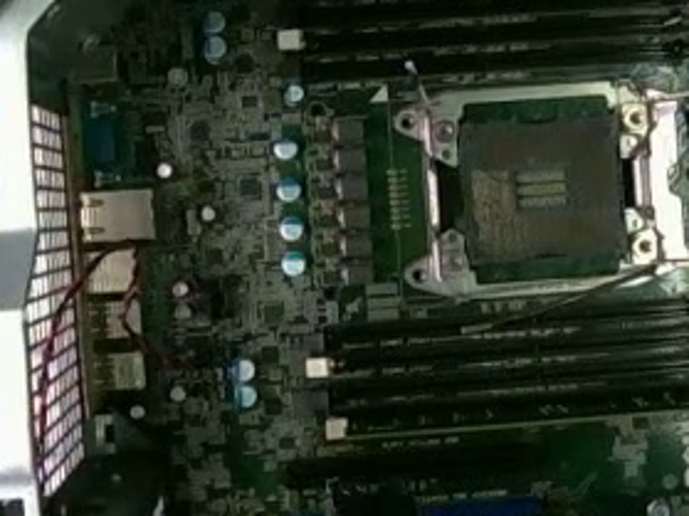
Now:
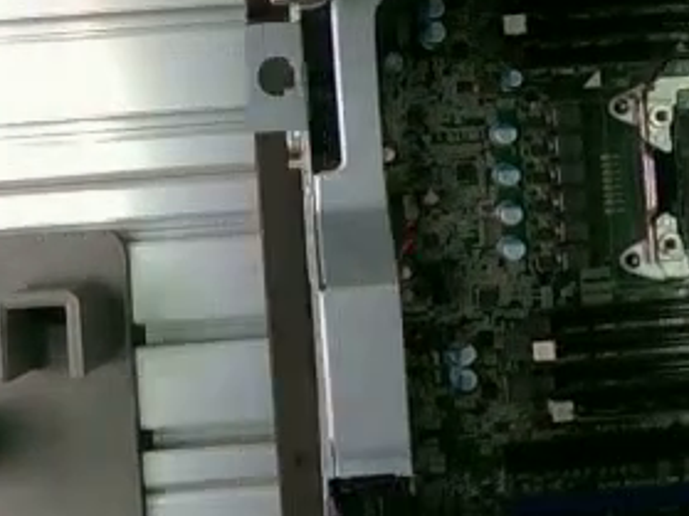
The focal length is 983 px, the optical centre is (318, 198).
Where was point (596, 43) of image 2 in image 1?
[382, 57]
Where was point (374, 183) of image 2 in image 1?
[23, 207]
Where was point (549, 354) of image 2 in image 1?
[322, 371]
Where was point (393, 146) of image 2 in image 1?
[173, 162]
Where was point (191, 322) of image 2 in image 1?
out of view
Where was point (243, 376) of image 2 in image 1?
hidden
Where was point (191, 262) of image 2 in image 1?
out of view
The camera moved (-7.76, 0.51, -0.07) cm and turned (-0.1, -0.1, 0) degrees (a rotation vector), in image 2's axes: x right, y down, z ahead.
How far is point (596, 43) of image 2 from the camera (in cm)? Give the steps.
Same point in image 1: (382, 57)
Lens distortion: small
Corrected for the turn = (382, 57) rotated by (0.1, 0.1, 0) degrees = (384, 55)
Parallax in x = 384 - 596 = -212 px
Pixels from centre = 384 - 318 = 66 px
Depth = (focal length * move right - pixels from centre * move ahead) / parallax = (983 * (-7.76) - 66 * (-0.07)) / (-212) = (-7628.08 - (-4.62)) / (-212) = -7623.46 / (-212) = 36.0 cm
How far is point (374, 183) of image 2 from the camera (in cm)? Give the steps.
Same point in image 1: (23, 207)
Lens distortion: small
Corrected for the turn = (23, 207) rotated by (0.1, 0.1, 0) degrees = (25, 205)
Parallax in x = 25 - 374 = -349 px
Pixels from centre = 25 - 318 = -293 px
Depth = (focal length * move right - pixels from centre * move ahead) / parallax = (983 * (-7.76) - (-293) * (-0.07)) / (-349) = (-7628.08 - 20.51) / (-349) = -7648.59 / (-349) = 21.9 cm
